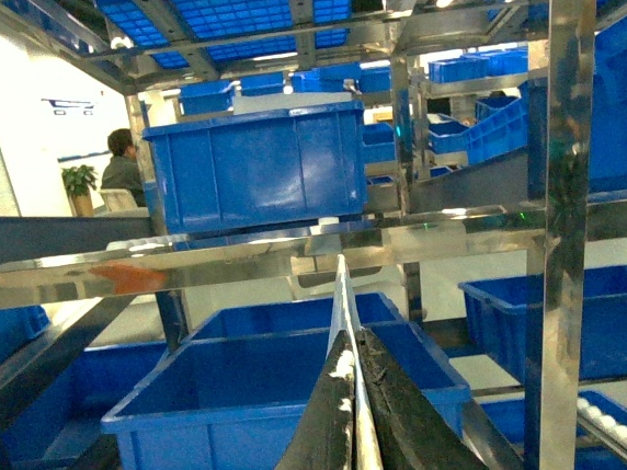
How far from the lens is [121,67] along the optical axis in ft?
3.285

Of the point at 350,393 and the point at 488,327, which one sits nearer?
the point at 350,393

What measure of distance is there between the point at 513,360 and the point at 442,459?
97.0 cm

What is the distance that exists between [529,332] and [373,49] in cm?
77.6

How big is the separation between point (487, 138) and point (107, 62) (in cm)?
81.5

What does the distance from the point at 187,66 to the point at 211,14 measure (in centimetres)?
24.9

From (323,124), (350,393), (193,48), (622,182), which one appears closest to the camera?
(350,393)

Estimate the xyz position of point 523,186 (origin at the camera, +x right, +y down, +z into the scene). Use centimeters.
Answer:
(22.9, -5.3, 48.2)

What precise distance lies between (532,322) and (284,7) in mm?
687

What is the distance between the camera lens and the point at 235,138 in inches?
27.05

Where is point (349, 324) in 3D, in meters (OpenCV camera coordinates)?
(0.008, 0.020, 0.098)

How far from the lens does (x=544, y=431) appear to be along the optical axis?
1.487 ft

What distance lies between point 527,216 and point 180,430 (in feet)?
1.543

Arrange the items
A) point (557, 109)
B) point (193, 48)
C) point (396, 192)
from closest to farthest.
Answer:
point (557, 109) → point (193, 48) → point (396, 192)

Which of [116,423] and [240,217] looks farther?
[240,217]

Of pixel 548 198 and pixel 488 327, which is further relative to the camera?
pixel 488 327

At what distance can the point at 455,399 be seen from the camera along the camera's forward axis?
20.74 inches

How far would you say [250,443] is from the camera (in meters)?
0.547

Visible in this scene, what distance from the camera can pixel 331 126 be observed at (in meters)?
0.681

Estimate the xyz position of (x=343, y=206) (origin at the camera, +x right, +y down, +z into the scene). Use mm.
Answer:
(48, -44, 696)

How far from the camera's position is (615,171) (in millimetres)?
475

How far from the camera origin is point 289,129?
2.236 ft

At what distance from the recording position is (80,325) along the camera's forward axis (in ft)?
2.626
